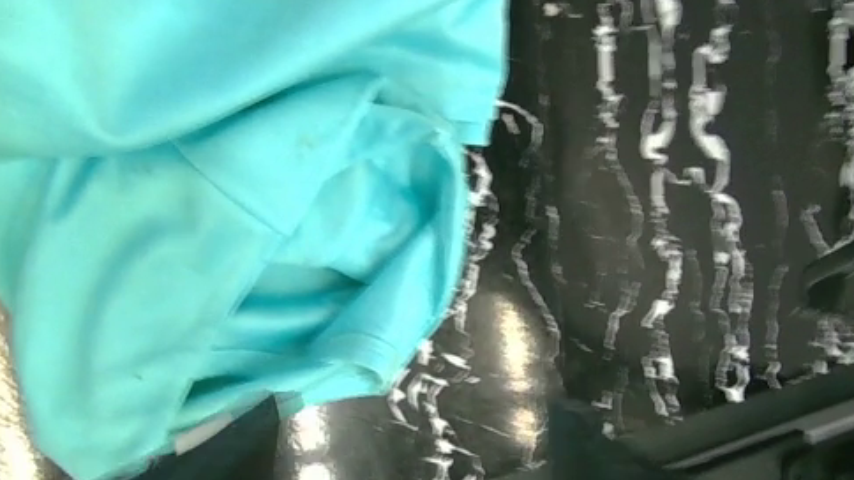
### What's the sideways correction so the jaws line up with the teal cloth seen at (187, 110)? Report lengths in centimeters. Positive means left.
8.1

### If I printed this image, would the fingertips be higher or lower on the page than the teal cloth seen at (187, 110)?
lower

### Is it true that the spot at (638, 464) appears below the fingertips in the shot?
yes

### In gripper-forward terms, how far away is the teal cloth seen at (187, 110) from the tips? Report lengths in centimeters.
12.8

